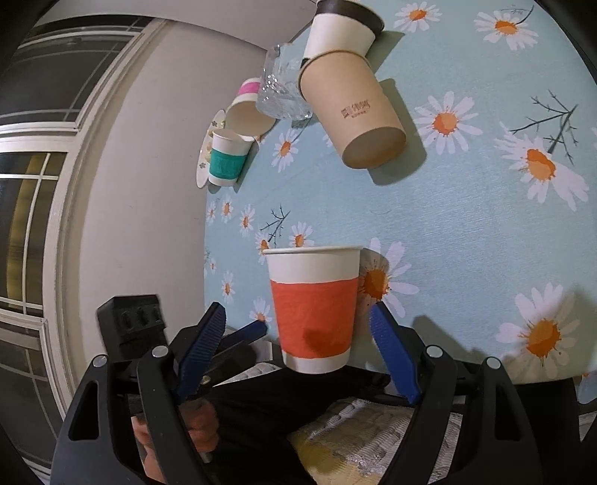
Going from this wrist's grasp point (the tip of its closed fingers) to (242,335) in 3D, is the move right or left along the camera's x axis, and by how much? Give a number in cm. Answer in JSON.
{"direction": "left", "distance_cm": 5.8}

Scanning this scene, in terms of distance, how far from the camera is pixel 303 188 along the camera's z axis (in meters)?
0.247

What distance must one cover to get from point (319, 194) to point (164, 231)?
70.0cm

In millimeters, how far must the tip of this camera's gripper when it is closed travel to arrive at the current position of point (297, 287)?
17

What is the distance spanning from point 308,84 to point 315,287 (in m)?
0.157

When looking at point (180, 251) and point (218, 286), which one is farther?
point (180, 251)

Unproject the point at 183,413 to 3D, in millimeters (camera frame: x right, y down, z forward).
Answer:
(-105, 155, 153)

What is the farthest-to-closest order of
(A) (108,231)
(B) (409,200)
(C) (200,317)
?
(C) (200,317)
(A) (108,231)
(B) (409,200)

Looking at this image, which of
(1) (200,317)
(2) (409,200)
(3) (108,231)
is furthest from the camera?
(1) (200,317)

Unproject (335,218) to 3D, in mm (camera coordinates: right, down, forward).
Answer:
(36, -27, 208)

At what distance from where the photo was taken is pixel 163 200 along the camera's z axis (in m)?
0.731

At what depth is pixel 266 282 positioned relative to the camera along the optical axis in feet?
0.971

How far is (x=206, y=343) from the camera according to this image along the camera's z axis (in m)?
0.089

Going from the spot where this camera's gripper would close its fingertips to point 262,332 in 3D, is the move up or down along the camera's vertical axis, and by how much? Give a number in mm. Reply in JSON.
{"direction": "down", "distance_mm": 54}

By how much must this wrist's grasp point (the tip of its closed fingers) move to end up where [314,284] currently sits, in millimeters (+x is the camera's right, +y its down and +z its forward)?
(10, -15, 9)

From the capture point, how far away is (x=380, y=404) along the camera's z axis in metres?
0.400

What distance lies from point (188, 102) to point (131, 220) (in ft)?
1.998

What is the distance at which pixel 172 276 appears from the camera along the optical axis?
72.3 cm

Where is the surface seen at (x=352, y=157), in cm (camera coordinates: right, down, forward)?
(4.0, -6.4, 14.9)

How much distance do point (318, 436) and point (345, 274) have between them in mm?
394

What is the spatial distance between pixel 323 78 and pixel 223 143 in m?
0.238

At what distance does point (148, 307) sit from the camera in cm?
19.9

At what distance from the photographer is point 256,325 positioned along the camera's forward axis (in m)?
0.233

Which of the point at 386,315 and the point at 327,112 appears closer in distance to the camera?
the point at 386,315

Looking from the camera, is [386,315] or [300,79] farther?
[300,79]

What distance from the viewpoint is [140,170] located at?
2.226 ft

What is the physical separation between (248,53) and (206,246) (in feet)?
4.518
